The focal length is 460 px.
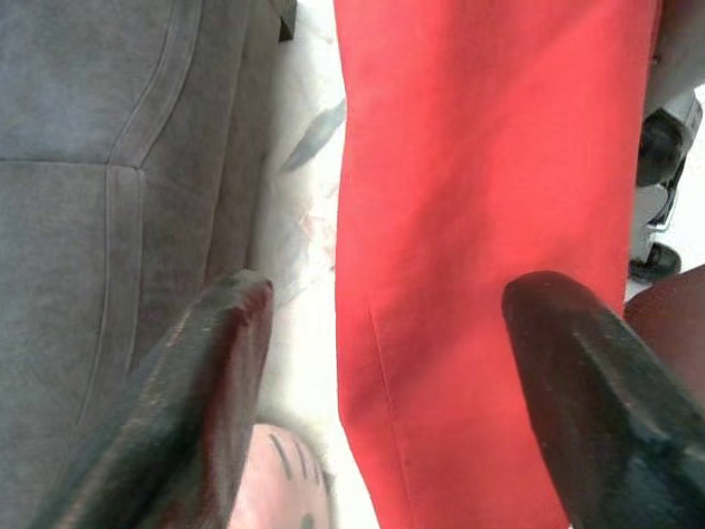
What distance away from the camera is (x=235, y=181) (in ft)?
2.592

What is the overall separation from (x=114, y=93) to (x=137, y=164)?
9.6 centimetres

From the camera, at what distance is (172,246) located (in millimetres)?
606

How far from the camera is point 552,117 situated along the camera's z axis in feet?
0.340

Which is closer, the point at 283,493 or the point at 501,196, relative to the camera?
the point at 501,196

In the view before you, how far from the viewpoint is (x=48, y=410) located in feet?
1.568

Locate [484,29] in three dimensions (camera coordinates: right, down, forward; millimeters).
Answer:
(28, -51, 97)

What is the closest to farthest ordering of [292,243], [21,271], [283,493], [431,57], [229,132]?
[431,57], [21,271], [283,493], [229,132], [292,243]

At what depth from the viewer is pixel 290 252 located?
884 millimetres

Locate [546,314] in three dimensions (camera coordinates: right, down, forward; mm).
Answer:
(35, 9, 82)

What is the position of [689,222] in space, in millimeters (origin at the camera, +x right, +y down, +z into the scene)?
(520, -64, 691)

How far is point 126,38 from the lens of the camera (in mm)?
594

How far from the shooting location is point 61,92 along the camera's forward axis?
22.62 inches

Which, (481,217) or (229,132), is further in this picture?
(229,132)

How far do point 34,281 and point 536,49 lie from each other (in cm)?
57.3

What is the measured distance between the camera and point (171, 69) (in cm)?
62.2

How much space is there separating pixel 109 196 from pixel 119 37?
0.217m

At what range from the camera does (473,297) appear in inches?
4.30

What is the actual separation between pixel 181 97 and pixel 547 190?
635mm

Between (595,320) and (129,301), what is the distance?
0.562m

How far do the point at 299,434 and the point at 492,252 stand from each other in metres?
0.744

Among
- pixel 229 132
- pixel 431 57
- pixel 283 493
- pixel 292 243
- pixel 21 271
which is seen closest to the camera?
pixel 431 57

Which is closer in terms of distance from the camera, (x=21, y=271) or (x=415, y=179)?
(x=415, y=179)
